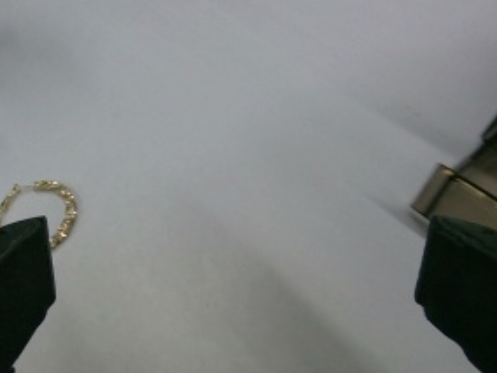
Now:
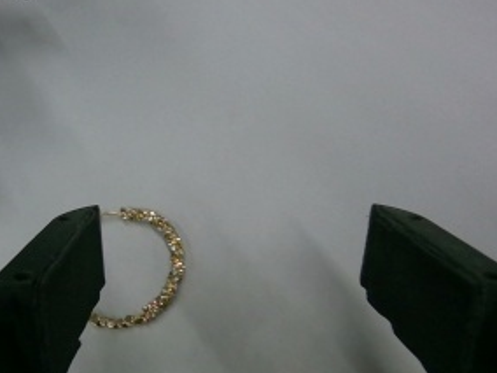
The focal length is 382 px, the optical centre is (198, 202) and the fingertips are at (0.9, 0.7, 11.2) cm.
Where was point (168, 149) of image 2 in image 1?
[70, 141]
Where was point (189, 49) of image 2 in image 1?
[89, 72]
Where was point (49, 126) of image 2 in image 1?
out of view
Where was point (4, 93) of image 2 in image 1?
out of view
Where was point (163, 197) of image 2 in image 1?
[66, 173]
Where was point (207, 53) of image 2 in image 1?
[102, 73]
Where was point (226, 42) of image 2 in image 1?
[116, 64]
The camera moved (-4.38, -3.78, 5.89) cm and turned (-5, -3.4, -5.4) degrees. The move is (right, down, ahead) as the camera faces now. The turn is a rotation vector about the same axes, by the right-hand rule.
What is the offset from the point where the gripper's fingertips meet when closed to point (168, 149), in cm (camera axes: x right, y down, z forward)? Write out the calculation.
In image 1: (70, 141)
Lens distortion: small
Corrected for the turn = (70, 141) rotated by (5, 3.4, 5.4) degrees = (100, 97)
Parallax in x = 100 − 168 = -68 px
Pixels from centre = 100 − 198 = -98 px
Depth = (focal length × move right − pixels from centre × move ahead) / parallax = (382 × (-4.38) − (-98) × 5.89) / (-68) = (-1673.16 − (-577.22)) / (-68) = -1095.94 / (-68) = 16.1 cm
Right of the camera = (x − centre x) × depth / focal length = (168 − 198) × 16.1 / 382 = -1.3 cm
Down from the camera = (y − centre y) × depth / focal length = (149 − 202) × 16.1 / 382 = -2.2 cm
Offset = (right, down, depth) − fingertips = (-1.3, -2.2, 16.1) − (0.9, 0.7, 11.2) = (-2.2, -2.9, 4.9) cm
Between the fingers? no
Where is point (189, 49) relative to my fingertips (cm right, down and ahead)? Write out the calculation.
In image 1: (89, 72)
Lens distortion: small
Corrected for the turn = (89, 72) rotated by (5, 3.4, 5.4) degrees = (124, 27)
Parallax in x = 124 − 189 = -65 px
Pixels from centre = 124 − 198 = -74 px
Depth = (focal length × move right − pixels from centre × move ahead) / parallax = (382 × (-4.38) − (-74) × 5.89) / (-65) = (-1673.16 − (-435.86)) / (-65) = -1237.3 / (-65) = 19.0 cm
Right of the camera = (x − centre x) × depth / focal length = (189 − 198) × 19.0 / 382 = -0.4 cm
Down from the camera = (y − centre y) × depth / focal length = (49 − 202) × 19.0 / 382 = -7.6 cm
Offset = (right, down, depth) − fingertips = (-0.4, -7.6, 19.0) − (0.9, 0.7, 11.2) = (-1.3, -8.3, 7.8) cm
Between the fingers? no
